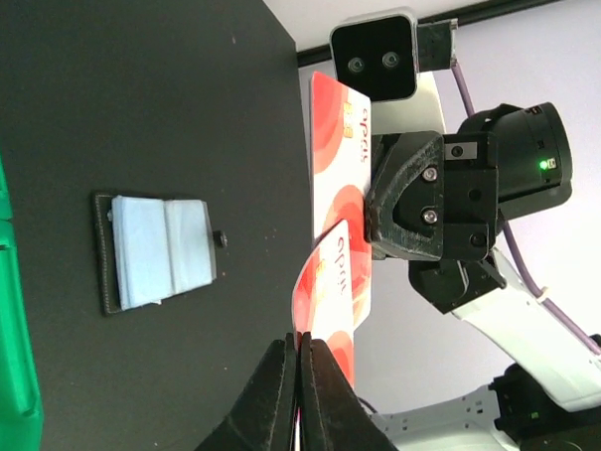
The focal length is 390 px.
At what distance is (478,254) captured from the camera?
0.202m

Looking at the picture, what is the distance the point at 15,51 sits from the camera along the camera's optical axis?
27.0cm

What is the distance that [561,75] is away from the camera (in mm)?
774

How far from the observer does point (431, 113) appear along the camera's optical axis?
21.5 cm

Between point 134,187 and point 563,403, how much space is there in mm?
460

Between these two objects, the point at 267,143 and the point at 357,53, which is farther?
the point at 267,143

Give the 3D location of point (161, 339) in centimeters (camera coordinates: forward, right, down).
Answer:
(37.7, -13.6, 11.1)

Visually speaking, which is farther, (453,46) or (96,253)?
(96,253)

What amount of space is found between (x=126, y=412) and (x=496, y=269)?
13.01 inches

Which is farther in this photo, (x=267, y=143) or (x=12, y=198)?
(x=267, y=143)

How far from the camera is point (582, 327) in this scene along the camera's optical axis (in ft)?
2.476

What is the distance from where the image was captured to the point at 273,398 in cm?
6.3

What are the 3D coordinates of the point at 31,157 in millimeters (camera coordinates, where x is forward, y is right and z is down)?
(273, -192, -49)

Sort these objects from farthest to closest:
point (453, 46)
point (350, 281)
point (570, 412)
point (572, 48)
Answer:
point (572, 48)
point (570, 412)
point (453, 46)
point (350, 281)

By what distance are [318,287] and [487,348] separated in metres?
0.838

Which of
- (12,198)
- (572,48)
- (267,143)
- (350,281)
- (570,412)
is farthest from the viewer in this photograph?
(572,48)

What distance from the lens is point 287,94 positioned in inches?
31.21

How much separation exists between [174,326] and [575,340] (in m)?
0.379

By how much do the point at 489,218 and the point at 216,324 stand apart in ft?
1.157

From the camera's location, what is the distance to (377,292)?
0.894 meters

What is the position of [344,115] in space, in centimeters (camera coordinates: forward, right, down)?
(12.3, 1.4, -3.4)

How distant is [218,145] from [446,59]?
0.368 m

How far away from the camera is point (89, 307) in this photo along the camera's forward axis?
1.001 feet
